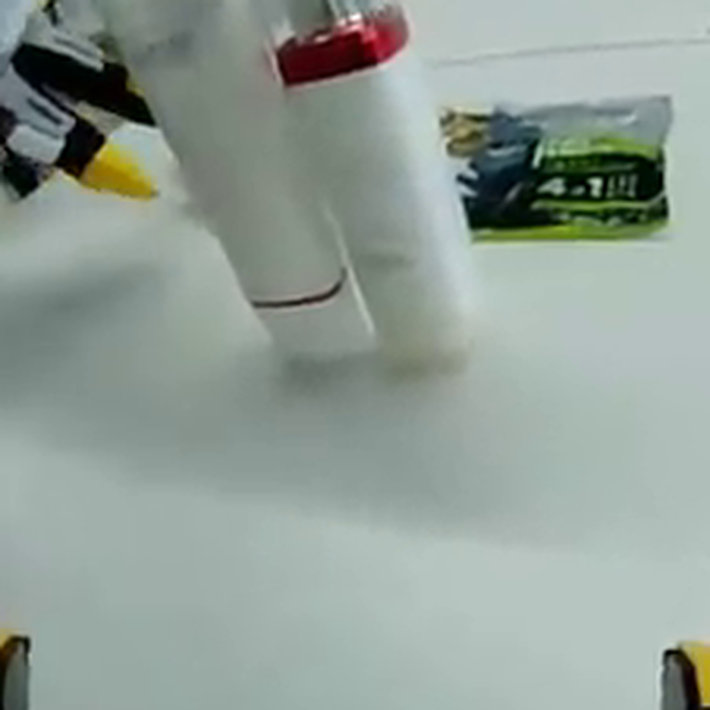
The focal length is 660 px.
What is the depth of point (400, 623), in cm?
17.7
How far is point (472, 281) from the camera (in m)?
0.24
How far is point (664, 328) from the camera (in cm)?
22.7
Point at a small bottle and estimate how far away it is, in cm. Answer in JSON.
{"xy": [356, 92], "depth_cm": 18.6}
